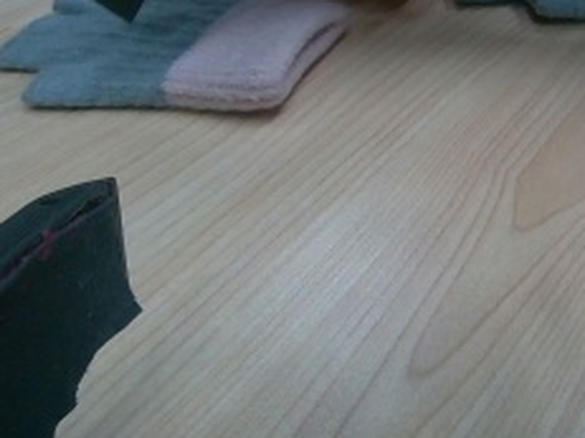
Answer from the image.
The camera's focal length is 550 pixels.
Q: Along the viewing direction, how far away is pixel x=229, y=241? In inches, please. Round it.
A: 7 inches.
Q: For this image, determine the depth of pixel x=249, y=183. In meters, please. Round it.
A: 0.19 meters or so.
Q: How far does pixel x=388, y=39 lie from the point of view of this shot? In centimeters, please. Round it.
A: Pixel x=388, y=39 sits about 25 centimeters away.
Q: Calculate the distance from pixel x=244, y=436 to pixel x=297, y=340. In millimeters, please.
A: Just about 27 millimeters.
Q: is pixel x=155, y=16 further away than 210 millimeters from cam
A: yes
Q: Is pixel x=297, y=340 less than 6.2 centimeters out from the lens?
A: no
